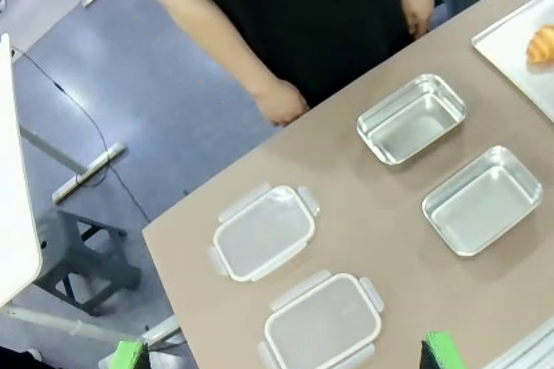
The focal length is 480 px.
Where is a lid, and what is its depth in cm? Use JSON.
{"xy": [328, 320], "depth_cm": 81.2}
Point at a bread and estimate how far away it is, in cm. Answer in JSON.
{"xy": [552, 41], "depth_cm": 80.7}
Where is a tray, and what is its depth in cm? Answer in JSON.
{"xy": [493, 193], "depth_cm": 79.1}
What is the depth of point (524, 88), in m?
0.832
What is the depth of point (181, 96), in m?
2.363
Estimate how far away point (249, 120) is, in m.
2.154
